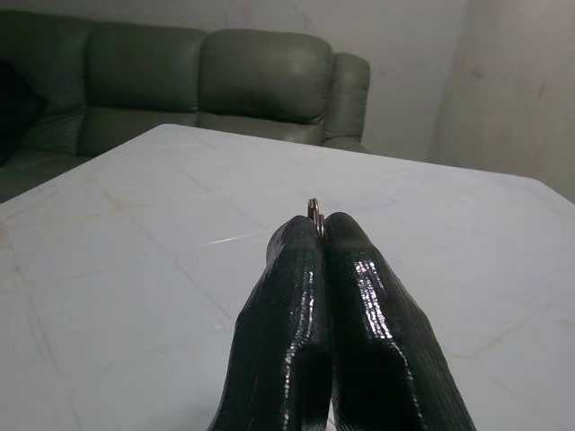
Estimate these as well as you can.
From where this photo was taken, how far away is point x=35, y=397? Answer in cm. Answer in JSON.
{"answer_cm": 19.8}
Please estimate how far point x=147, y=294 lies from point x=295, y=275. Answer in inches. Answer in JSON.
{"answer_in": 9.7}
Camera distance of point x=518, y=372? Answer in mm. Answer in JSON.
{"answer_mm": 249}
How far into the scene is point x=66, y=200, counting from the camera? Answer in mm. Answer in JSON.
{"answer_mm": 413}
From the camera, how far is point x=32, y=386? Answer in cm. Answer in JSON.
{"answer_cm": 20.3}
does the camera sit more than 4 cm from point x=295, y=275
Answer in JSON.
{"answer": true}
